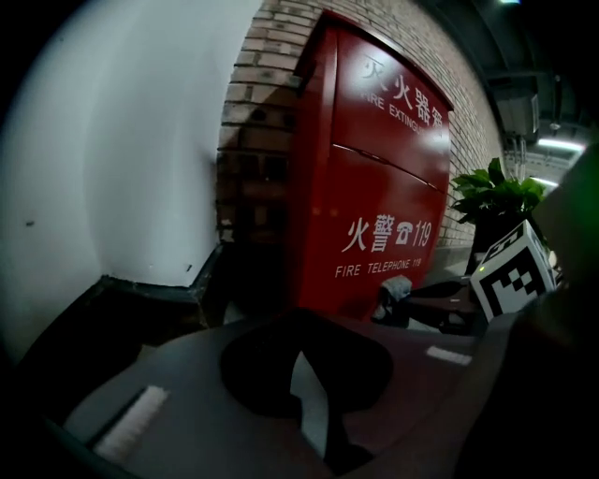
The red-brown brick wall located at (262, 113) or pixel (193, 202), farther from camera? The red-brown brick wall located at (262, 113).
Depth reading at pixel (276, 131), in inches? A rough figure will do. It's about 11 in away.
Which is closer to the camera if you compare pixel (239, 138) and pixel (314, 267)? Closer: pixel (314, 267)
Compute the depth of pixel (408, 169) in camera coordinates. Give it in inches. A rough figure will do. About 7 in.
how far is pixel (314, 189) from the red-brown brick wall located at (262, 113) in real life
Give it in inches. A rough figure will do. Just about 11 in.
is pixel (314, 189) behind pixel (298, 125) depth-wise no
